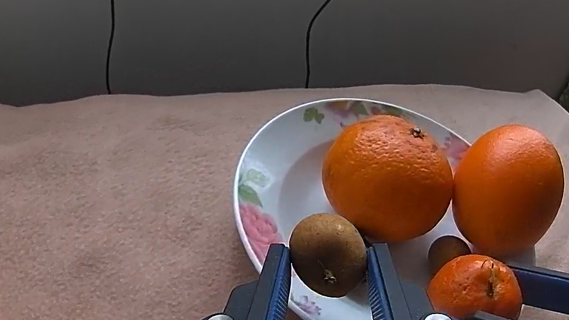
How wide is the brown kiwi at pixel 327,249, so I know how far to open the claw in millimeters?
around 25 mm

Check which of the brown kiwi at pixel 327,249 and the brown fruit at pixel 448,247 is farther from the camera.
the brown fruit

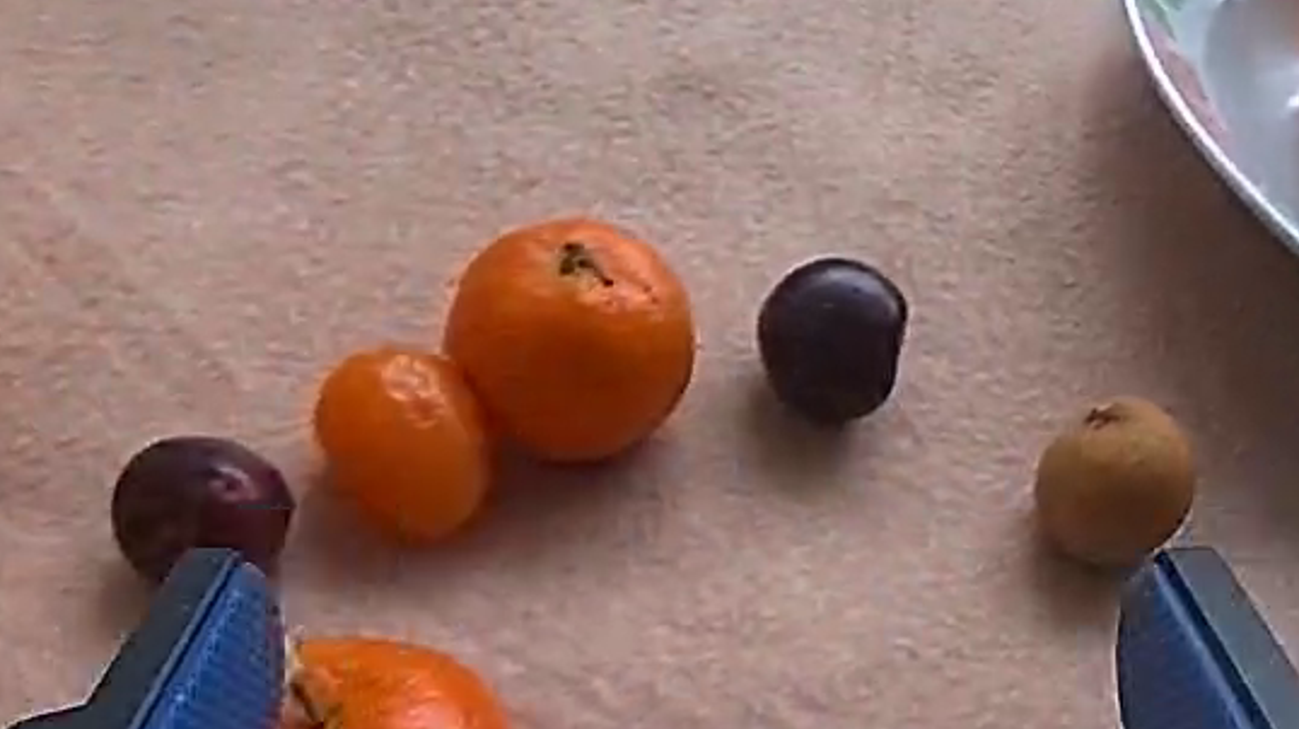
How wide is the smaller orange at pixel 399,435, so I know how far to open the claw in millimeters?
around 23 mm

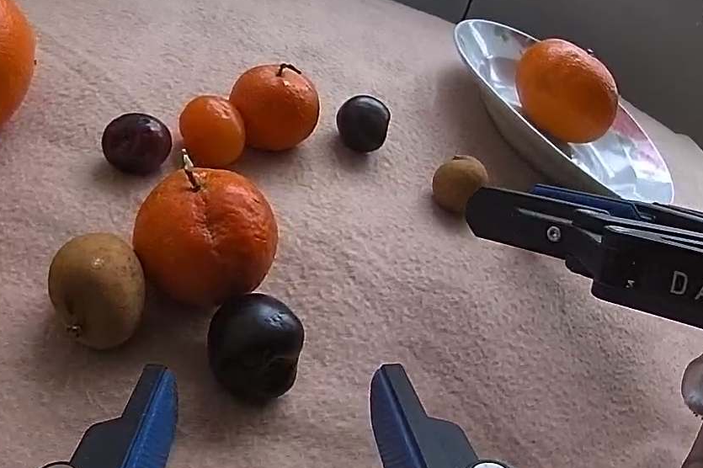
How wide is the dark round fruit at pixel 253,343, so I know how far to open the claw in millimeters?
around 24 mm

